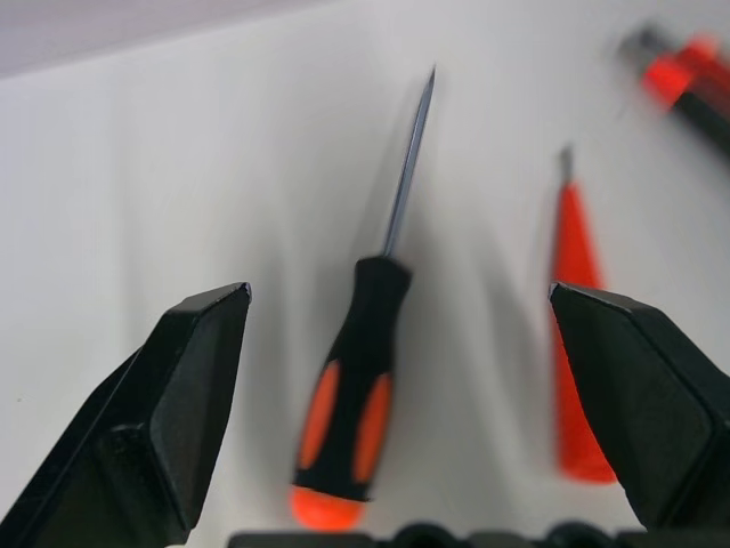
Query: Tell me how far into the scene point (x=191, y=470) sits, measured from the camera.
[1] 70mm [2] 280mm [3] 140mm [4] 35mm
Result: 1
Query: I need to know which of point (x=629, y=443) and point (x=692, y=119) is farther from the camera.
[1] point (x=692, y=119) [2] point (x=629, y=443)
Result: 1
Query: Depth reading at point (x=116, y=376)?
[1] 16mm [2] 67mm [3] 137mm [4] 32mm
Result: 2
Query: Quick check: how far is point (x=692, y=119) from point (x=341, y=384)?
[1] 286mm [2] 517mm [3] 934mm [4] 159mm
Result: 4
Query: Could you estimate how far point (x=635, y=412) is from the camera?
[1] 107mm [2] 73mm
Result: 2
